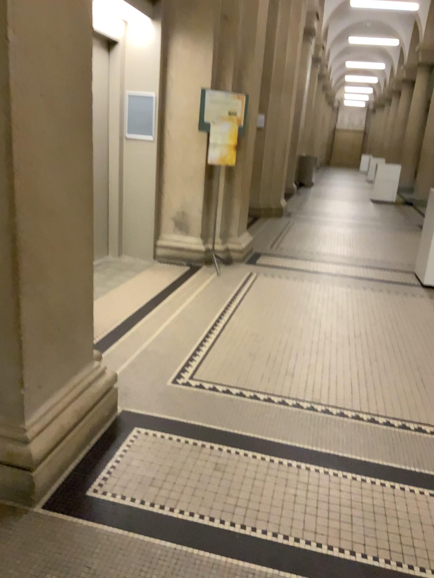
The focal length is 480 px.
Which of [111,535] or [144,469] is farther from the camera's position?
[144,469]

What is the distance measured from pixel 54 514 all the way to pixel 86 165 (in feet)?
4.51

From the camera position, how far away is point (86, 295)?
2.19m

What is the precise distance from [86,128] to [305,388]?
6.08ft

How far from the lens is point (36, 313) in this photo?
182cm

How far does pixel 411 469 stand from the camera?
218cm

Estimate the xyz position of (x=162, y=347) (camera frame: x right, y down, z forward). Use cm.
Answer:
(-37, 41, 323)

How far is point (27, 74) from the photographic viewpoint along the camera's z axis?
1.56m

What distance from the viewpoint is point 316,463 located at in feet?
7.18

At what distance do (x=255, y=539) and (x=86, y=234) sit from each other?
1.39 metres

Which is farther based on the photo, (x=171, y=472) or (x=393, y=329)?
(x=393, y=329)

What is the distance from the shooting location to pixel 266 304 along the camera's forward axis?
420 cm

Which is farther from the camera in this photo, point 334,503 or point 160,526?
point 334,503

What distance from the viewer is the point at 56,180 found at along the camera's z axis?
1816mm

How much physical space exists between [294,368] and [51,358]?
5.35ft

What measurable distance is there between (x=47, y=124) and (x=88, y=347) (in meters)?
1.05

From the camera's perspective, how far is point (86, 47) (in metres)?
1.87

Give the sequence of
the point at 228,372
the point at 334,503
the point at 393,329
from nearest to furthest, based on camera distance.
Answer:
the point at 334,503
the point at 228,372
the point at 393,329

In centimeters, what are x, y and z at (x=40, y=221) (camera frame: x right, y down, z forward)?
(-65, -24, 176)

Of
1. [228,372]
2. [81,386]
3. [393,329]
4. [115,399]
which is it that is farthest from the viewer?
[393,329]

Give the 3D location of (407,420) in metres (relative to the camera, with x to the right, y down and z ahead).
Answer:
(1.00, 0.70, 2.55)

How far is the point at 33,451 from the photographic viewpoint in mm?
1806

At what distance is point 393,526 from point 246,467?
2.05 feet
